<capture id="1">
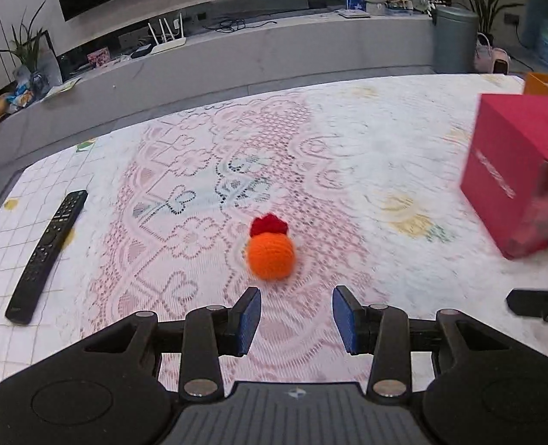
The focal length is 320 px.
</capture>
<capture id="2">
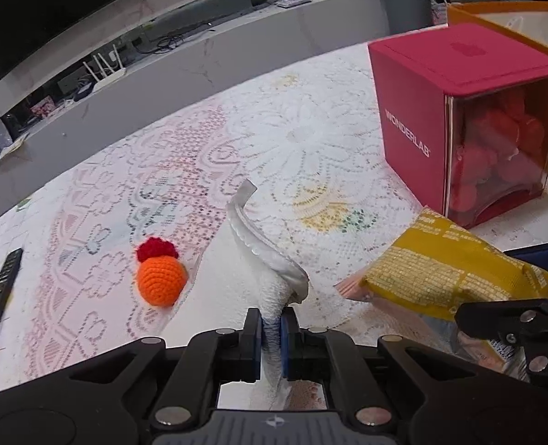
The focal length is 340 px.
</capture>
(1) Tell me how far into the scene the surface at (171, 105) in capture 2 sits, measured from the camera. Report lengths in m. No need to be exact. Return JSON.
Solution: {"value_m": 1.6}
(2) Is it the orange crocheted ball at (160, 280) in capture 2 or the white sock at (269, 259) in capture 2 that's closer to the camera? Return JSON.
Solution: {"value": "white sock"}
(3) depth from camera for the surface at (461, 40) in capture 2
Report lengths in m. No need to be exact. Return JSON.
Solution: {"value_m": 0.2}
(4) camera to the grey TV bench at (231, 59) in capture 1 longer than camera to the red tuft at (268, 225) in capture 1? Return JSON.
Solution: {"value": true}
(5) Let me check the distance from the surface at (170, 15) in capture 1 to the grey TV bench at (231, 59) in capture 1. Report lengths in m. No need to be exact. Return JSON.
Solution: {"value_m": 0.5}
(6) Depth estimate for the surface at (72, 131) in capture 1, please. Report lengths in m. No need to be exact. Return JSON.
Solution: {"value_m": 1.6}
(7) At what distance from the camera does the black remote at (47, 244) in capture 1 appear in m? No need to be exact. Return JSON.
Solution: {"value_m": 0.3}
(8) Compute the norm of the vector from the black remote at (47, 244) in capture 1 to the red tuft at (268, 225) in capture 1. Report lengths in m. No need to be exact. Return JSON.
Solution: {"value_m": 0.3}
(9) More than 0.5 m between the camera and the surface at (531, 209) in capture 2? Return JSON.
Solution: {"value": false}
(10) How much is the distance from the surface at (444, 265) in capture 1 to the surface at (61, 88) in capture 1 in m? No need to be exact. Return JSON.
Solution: {"value_m": 2.0}
